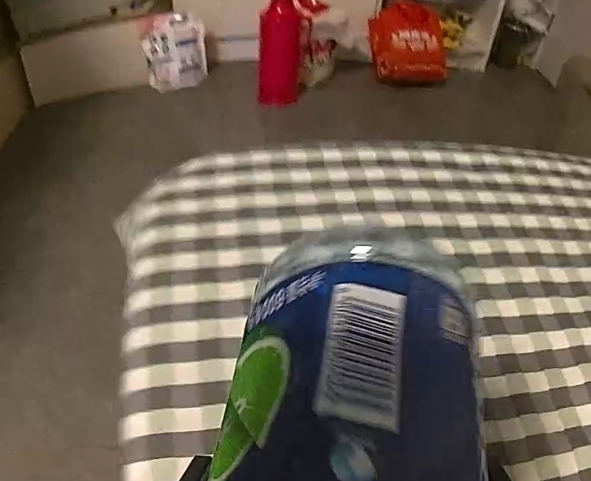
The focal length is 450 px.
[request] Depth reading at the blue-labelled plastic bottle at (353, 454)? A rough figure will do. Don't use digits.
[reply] Eight centimetres
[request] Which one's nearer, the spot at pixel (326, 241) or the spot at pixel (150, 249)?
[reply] The spot at pixel (326, 241)
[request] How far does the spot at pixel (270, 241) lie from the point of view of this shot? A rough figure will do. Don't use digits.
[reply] Twenty-one centimetres
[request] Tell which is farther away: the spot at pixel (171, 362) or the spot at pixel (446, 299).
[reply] The spot at pixel (171, 362)
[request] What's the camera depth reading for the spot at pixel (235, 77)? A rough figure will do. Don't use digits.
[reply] One hundred forty-six centimetres
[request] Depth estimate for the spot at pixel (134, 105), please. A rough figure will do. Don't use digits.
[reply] One hundred thirty-five centimetres
